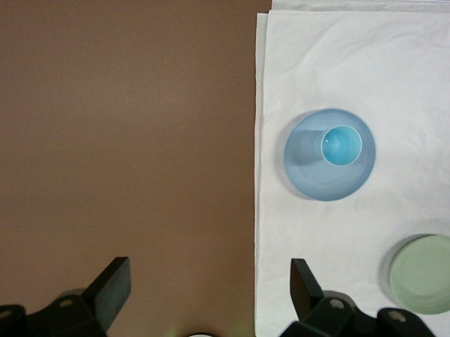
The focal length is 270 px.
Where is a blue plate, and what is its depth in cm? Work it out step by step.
Location: (310, 177)
Opposite edges: (283, 154), (375, 154)
Apparent size = 375 - 283 = 92 px
Real size: about 19.9 cm
Distance = focal length * real size / apparent size = 270 * 19.9 / 92 = 58.4 cm
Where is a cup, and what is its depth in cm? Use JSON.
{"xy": [342, 145], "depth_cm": 55.9}
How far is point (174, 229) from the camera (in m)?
0.62
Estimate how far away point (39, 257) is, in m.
0.63
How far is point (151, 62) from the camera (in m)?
0.56
